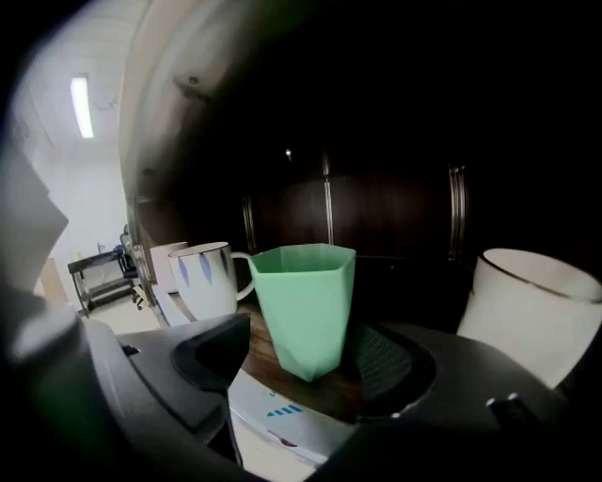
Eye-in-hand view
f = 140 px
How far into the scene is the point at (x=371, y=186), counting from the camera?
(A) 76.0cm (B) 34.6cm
(B)
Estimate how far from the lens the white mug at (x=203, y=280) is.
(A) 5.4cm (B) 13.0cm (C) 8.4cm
(B)
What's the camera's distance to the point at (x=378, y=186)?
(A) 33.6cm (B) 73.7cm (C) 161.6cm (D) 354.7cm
(A)
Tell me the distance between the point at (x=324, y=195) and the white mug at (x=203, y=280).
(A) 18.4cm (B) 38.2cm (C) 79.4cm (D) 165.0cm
(B)
